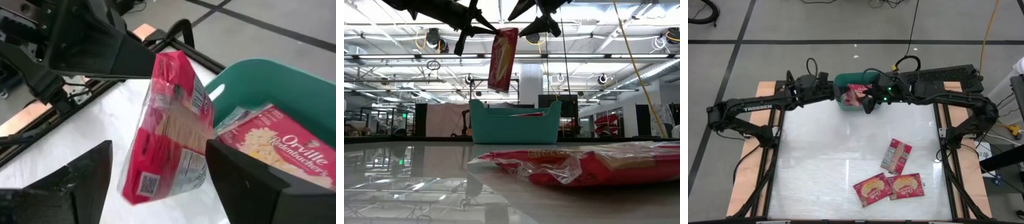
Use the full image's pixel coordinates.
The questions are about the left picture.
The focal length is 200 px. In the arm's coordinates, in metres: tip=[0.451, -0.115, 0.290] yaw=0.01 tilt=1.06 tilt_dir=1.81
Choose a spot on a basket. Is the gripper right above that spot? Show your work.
Basket: pixel (263, 81)
Going straight down, the gripper lands at: (158, 147)
Gap right in the image ≈ 0.136 m
Gap up in the image ≈ 0.204 m
Image right, in the arm's axes = (cos(yaw), sin(yaw)) = (cos(0.01), sin(0.01)) = (1.000, 0.010)
Image up, in the arm's axes = (-sin(yaw), cos(yaw)) = (-0.010, 1.000)
Move = gap right · image right + gap up · image up = 0.136 · (1.000, 0.010) + 0.204 · (-0.010, 1.000) = (0.134, 0.205) m
Goal = tip + move = (0.451, -0.115) + (0.134, 0.205) = (0.585, 0.090) m
Length of the move = √(0.134² + 0.205²) = 0.245 m
Lined up (within 0.02 m)? 0.245 ≥ 0.02, so no
